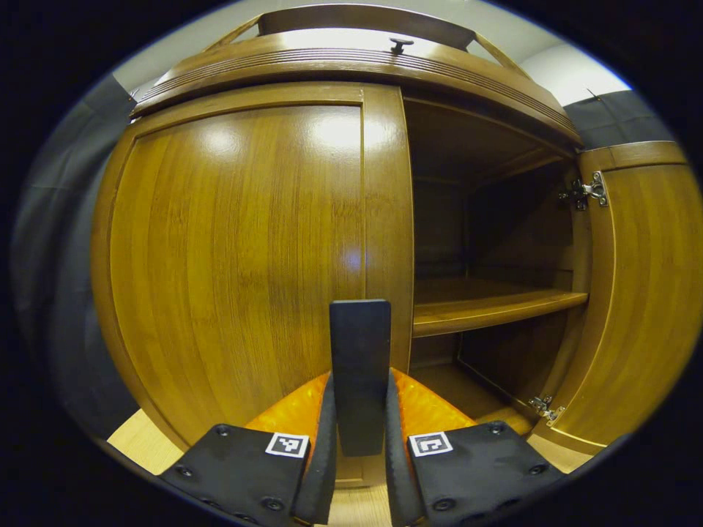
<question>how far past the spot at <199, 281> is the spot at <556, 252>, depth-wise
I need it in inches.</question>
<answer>4.3 inches more distance.</answer>
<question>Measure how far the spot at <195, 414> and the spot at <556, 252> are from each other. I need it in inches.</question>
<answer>approx 19.6 inches</answer>
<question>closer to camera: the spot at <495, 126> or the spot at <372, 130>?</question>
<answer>I'd say the spot at <372, 130>.</answer>
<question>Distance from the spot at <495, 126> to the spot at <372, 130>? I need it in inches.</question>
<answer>The distance is about 6.3 inches.</answer>
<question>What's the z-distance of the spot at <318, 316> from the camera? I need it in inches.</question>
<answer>Looks like 5.9 inches.</answer>
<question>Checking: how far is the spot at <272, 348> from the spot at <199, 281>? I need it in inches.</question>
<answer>approx 2.9 inches</answer>
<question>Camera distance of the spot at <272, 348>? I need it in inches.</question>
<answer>About 5.8 inches.</answer>
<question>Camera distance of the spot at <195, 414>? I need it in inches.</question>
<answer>It's roughly 5.5 inches from the lens.</answer>
